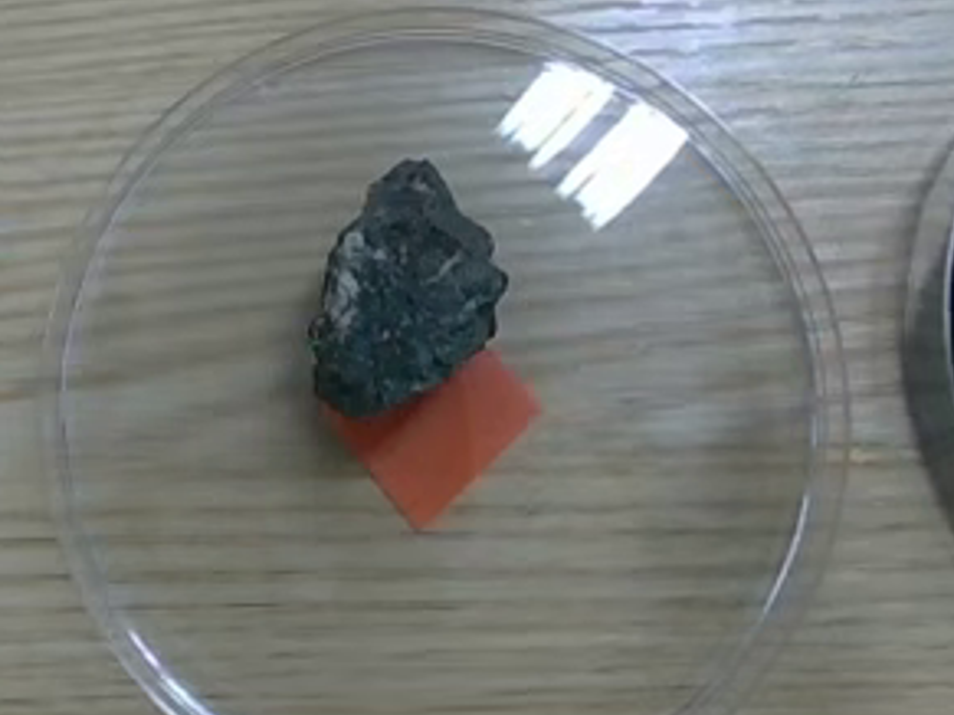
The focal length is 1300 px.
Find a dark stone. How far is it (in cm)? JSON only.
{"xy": [417, 283], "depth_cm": 14.8}
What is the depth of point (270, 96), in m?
0.171
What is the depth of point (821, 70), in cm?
17.1
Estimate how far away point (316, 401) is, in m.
0.162
